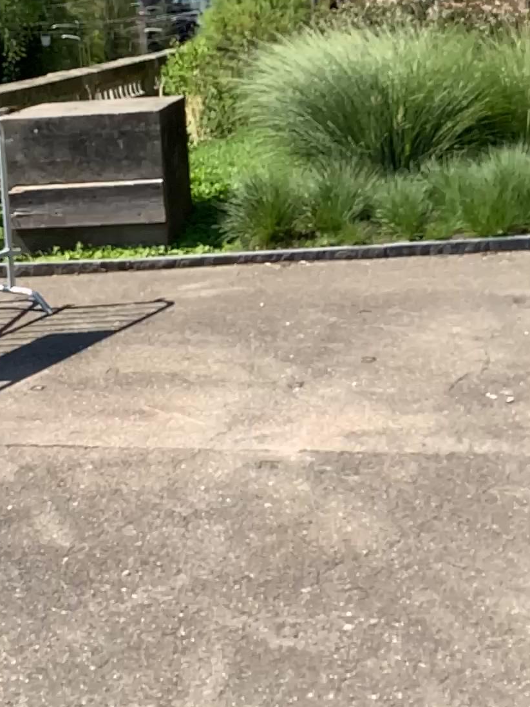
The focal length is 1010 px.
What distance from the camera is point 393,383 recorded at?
159 inches

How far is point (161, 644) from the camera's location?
251cm

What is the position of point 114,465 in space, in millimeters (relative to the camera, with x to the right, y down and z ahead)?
(-530, 393, 3539)

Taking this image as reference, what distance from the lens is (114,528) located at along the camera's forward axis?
311 centimetres

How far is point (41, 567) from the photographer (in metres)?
2.91

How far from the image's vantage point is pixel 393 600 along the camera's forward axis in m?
2.63

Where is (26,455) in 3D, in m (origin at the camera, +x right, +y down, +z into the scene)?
(-0.87, 0.37, 3.65)

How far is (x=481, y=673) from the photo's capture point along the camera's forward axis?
2.33 m

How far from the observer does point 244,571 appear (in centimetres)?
282

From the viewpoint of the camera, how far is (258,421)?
12.4ft

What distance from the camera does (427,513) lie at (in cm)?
306
